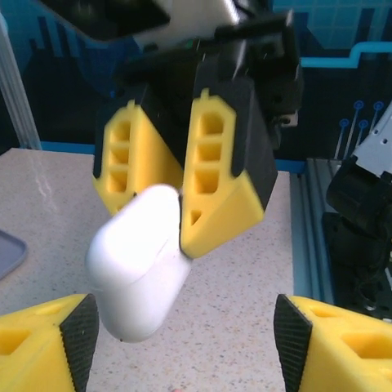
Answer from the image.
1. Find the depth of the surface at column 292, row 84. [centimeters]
roughly 14.6 centimeters
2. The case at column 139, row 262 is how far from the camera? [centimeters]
roughly 9.5 centimeters
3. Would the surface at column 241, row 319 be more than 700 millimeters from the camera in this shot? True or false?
false
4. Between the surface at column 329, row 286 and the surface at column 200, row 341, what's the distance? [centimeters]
roughly 19.3 centimeters
